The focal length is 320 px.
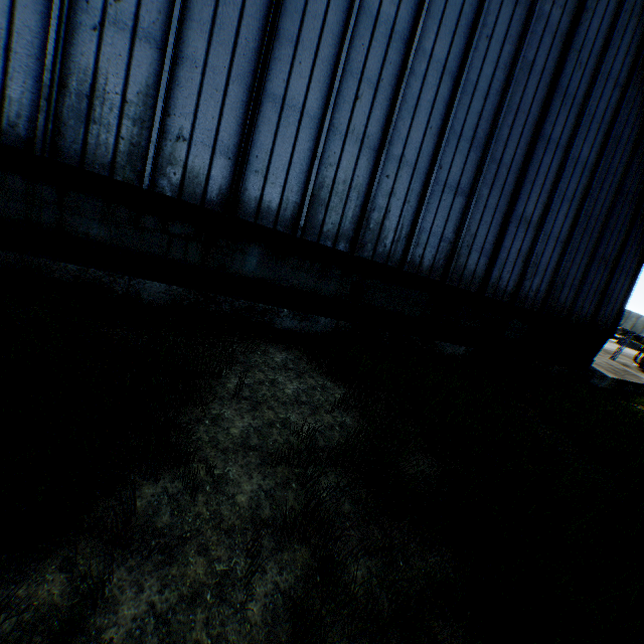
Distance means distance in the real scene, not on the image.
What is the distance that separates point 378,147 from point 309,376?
5222 millimetres

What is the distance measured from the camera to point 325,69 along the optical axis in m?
6.33

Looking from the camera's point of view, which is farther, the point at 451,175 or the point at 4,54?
the point at 451,175

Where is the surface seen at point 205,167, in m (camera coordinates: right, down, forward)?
(-2.15, -2.86, 5.97)

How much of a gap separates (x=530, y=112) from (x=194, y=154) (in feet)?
28.1

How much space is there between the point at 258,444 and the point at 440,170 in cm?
741

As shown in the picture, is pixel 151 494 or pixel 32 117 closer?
pixel 151 494

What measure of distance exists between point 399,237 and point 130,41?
6171 mm

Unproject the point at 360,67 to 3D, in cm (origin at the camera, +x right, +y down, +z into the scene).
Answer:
(79, -518, 657)

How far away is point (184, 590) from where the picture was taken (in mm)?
2613

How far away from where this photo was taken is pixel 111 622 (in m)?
2.30

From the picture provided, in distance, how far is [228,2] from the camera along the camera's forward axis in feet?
18.1

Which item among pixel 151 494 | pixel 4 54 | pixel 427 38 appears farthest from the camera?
pixel 427 38

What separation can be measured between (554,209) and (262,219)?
8.84m

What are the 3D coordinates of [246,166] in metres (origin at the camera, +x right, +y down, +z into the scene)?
(-1.47, -3.00, 6.22)

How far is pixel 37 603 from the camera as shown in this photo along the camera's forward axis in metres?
2.26

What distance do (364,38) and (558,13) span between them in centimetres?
566

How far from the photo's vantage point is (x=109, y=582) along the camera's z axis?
249 centimetres

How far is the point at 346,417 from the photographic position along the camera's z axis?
217 inches

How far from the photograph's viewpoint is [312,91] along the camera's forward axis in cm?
634

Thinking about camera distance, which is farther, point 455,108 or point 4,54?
point 455,108

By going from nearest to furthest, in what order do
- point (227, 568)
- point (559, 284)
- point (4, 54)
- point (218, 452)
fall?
point (227, 568) → point (218, 452) → point (4, 54) → point (559, 284)

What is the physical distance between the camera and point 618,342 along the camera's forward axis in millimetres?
33125
